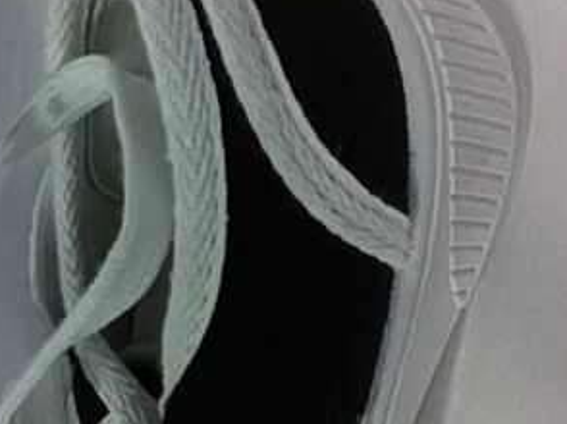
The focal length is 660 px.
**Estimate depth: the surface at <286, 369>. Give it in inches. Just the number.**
4.1

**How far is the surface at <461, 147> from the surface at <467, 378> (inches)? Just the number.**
2.2

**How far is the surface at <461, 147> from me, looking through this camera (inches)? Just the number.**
4.6

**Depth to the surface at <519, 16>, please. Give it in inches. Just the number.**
5.5

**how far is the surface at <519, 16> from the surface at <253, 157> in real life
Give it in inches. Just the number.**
3.2

